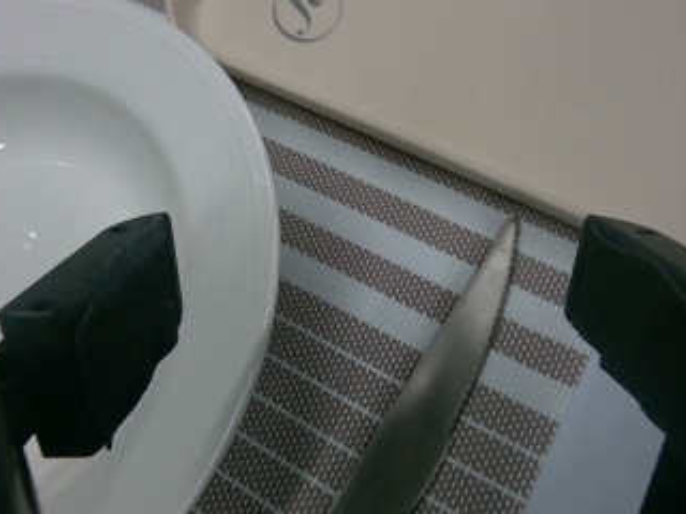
Which of these two is further from the camera: the spot at pixel (95, 114), the spot at pixel (86, 365)?
spot at pixel (95, 114)
Estimate the real-world distance between the spot at pixel (95, 114) and the spot at pixel (86, 365). (Unit: inches) Digits only.
5.1
Depth reading at the spot at pixel (397, 431) in inches? Digits only.
5.5
Distance from the spot at pixel (335, 298) to the spot at pixel (524, 335) in inches? Digits only.
2.4
Find the distance between the spot at pixel (524, 335) and the camera. (Unit: inches) Digits only.
5.8
